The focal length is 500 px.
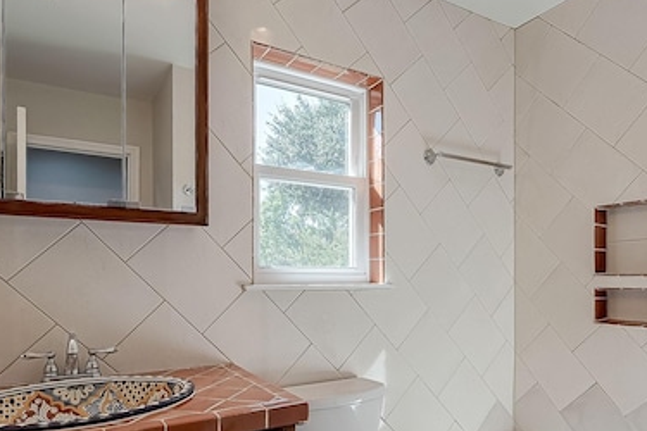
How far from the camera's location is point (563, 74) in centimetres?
228

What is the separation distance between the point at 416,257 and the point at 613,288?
84 centimetres

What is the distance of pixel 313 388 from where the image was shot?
1757 mm

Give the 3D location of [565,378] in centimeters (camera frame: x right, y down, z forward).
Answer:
(110, 74, 217)

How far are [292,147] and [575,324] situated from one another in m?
1.46

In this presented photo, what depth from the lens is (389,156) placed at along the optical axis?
2137mm

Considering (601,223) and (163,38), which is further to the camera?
(601,223)

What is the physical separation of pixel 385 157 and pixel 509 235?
827 mm

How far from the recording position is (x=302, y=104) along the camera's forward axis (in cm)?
215

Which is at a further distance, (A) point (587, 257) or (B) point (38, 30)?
(A) point (587, 257)

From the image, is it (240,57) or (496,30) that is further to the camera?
(496,30)

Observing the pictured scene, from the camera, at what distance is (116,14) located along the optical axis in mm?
1613

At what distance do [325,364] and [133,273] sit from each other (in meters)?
0.77

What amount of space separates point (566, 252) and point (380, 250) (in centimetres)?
87

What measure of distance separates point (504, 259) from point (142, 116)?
175 cm

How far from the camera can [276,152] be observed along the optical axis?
6.70ft

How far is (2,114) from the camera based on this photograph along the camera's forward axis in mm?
1445

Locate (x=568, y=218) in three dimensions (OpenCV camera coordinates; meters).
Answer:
(1.12, 0.01, 2.21)

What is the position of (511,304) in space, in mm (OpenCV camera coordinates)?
(946, 446, 2435)

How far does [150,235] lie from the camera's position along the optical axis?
1.65 metres

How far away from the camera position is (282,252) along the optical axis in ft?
6.58

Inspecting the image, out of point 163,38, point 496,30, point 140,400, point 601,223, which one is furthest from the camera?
point 496,30

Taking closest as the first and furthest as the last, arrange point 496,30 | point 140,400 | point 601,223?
point 140,400 → point 601,223 → point 496,30
